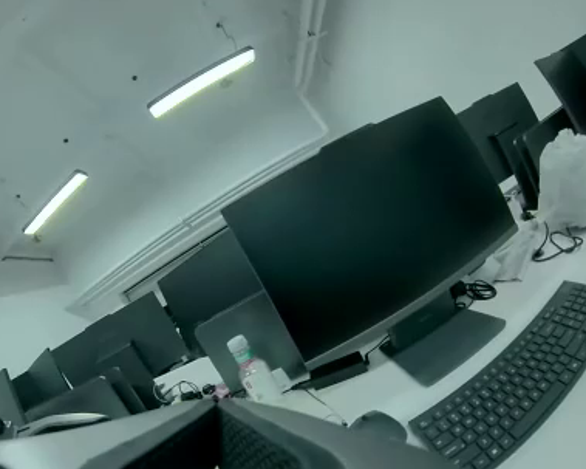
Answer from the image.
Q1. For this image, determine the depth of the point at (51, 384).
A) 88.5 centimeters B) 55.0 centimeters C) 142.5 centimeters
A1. B

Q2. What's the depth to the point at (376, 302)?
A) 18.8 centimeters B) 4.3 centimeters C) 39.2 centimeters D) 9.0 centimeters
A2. C

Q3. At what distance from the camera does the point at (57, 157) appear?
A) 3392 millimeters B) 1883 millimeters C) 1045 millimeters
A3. B

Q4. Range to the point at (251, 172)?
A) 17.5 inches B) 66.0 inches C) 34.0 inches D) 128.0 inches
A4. D

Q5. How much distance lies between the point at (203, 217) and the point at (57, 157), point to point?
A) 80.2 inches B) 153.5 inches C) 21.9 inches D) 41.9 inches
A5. A

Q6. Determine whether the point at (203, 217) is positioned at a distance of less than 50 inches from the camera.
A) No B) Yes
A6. A

